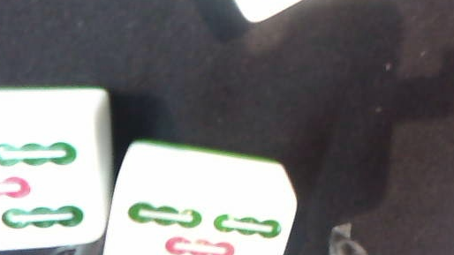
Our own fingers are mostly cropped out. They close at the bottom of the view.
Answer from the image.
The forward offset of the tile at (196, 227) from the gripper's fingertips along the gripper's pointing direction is 0.3 in.
